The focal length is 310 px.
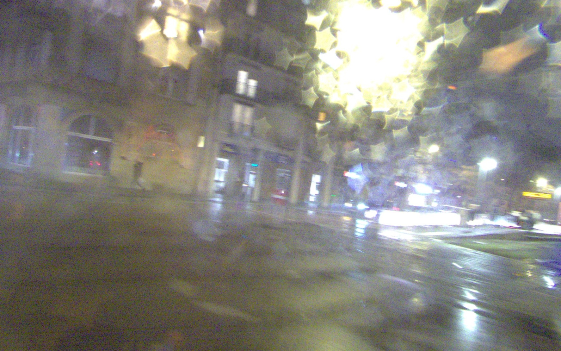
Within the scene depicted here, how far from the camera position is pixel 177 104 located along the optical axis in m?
20.0

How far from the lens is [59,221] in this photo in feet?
55.2

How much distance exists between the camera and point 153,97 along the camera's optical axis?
19.1 meters

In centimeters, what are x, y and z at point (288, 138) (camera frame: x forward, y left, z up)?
(2500, -63, 282)

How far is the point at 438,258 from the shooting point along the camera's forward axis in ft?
29.8

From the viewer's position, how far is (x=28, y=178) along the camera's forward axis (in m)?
15.7

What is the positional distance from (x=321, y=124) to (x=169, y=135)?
42.9 feet

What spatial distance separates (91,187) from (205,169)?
679 centimetres

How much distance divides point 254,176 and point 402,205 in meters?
25.3

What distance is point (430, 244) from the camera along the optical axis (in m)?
11.8

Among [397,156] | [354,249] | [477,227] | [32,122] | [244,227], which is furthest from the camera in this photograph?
[397,156]

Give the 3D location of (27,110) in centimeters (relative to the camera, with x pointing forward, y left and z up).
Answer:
(1831, 1477, 364)

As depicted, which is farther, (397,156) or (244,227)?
(397,156)

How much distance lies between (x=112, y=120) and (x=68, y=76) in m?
2.85

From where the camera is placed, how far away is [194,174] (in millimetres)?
20840

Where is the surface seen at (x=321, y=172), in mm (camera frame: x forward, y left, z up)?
(32820, -4290, 332)

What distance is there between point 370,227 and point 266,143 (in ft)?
38.0

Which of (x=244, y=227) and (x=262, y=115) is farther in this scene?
(x=262, y=115)

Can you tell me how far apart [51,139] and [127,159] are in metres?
3.70

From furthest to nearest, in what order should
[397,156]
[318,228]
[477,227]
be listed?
1. [397,156]
2. [477,227]
3. [318,228]

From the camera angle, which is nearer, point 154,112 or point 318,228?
point 318,228

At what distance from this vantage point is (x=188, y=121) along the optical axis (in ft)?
67.1

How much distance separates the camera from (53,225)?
54.6 feet
